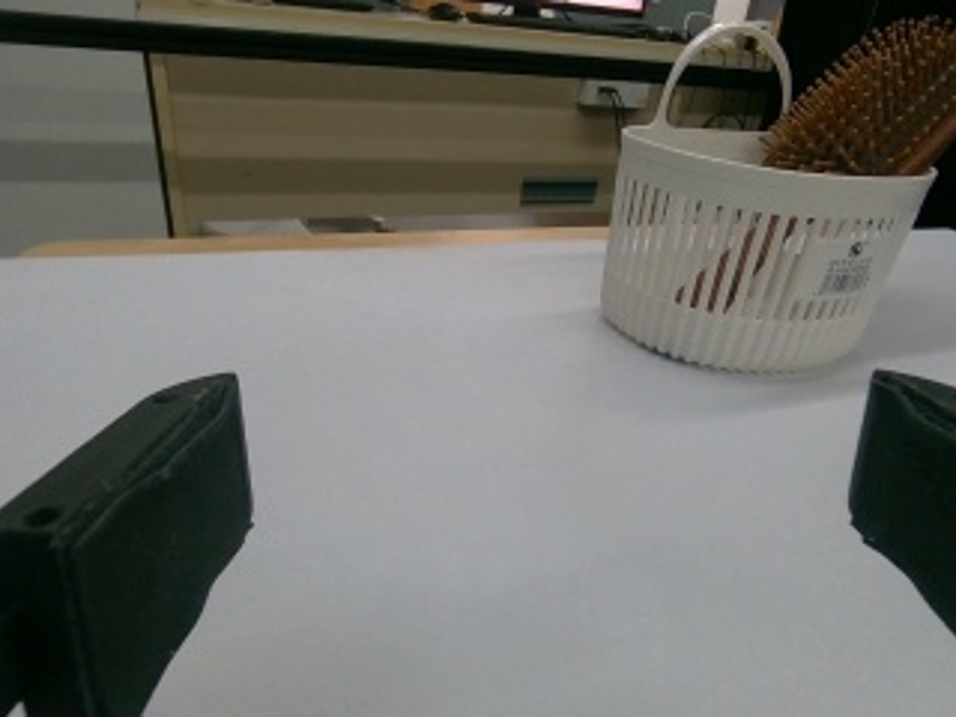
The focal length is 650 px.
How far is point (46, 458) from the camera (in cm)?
22.3
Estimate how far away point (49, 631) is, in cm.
5.6
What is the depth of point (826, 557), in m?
0.213
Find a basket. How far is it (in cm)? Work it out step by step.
Position in the image: (754, 246)
Endpoints: (622, 150), (887, 274)
Apparent span = √((887 - 622)² + (274 - 150)²) = 293 px
Real span ≈ 14.2 cm
Depth = focal length × real span / apparent span = 650 × 14.2 / 293 = 31.5 cm
